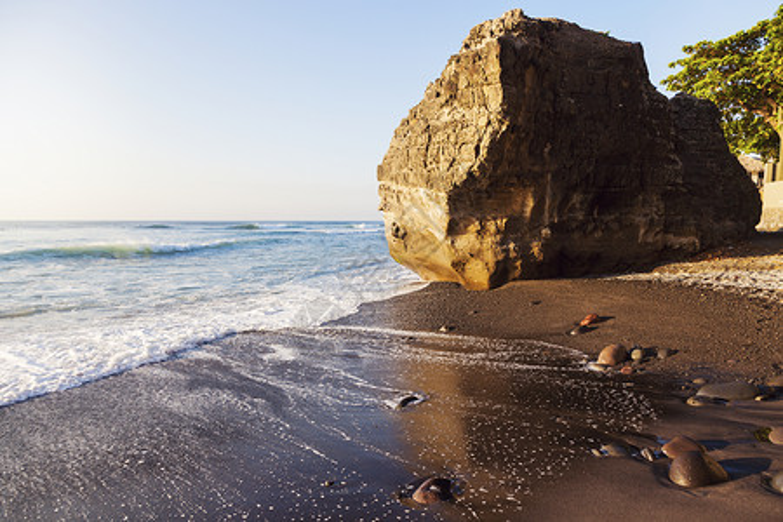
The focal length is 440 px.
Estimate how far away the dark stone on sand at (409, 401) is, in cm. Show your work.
Edges: (394, 406), (425, 398)
Physical size ≈ 27.3 cm
Size in the image = √((425 − 394)² + (406 − 398)²) = 32 px
Depth = focal length × physical size / size in the image = 440 × 27.3 / 32 = 375.4 cm
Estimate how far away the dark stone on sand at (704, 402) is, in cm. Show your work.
Edges: (685, 402), (727, 402)
Physical size ≈ 33.2 cm
Size in the image = 727 − 685 = 42 px
Depth = focal length × physical size / size in the image = 440 × 33.2 / 42 = 347.8 cm
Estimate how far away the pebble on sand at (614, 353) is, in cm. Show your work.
Edges: (598, 355), (627, 355)
Physical size ≈ 31.1 cm
Size in the image = 627 − 598 = 29 px
Depth = focal length × physical size / size in the image = 440 × 31.1 / 29 = 471.9 cm
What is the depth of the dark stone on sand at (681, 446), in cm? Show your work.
Edges: (661, 451), (701, 444)
Physical size ≈ 24.5 cm
Size in the image = √((701 − 661)² + (451 − 444)²) = 41 px
Depth = focal length × physical size / size in the image = 440 × 24.5 / 41 = 262.9 cm
